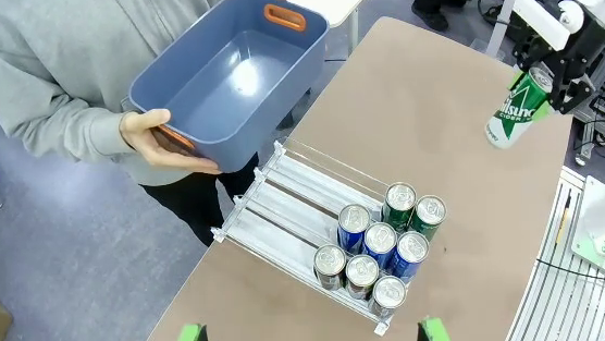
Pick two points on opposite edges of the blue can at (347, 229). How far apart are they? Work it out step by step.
Physical size: about 4.3 cm
Edges: (337, 229), (365, 229)
Apparent size = 365 - 337 = 28 px
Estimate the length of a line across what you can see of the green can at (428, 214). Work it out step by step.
Physical size: about 4.8 cm
Edges: (416, 207), (441, 223)
Apparent size = sqrt((441 - 416)^2 + (223 - 207)^2) = 30 px
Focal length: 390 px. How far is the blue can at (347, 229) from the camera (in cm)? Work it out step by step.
Depth = focal length * physical size / apparent size = 390 * 4.3 / 28 = 59.9 cm
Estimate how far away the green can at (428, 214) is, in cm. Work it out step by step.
Depth = focal length * physical size / apparent size = 390 * 4.8 / 30 = 62.4 cm
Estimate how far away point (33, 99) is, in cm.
48.9
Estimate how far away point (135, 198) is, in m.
1.843
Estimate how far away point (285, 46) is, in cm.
65.1
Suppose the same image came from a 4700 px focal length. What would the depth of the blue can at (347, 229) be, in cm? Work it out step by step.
Depth = focal length * physical size / apparent size = 4700 * 4.3 / 28 = 721.8 cm
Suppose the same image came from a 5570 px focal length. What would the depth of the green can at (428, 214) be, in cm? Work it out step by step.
Depth = focal length * physical size / apparent size = 5570 * 4.8 / 30 = 891.2 cm
